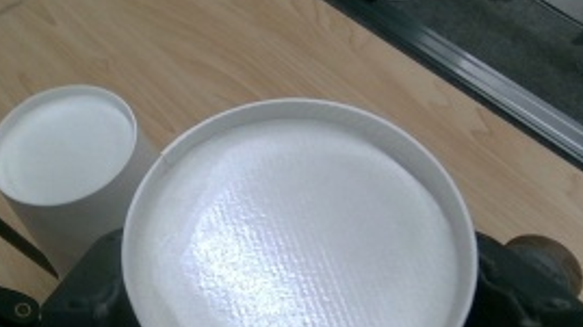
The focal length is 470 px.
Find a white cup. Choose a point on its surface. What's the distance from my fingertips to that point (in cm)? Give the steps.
Where the fingertips would meet: pixel (289, 258), depth ≈ 11.2 cm
White cup: pixel (72, 154), depth ≈ 16.6 cm
Forward = object depth − fingertip depth = 16.6 − 11.2 = 5.4 cm
Right of the fingertips ≈ -7.2 cm
Down from the fingertips ≈ -3.4 cm
Straight-line distance = √(forward² + right² + down²) = √(5.4² + (-7.2)² + (-3.4)²) = 9.6 cm
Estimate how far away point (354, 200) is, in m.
0.081
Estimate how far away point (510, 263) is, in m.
0.080
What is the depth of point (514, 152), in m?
0.335
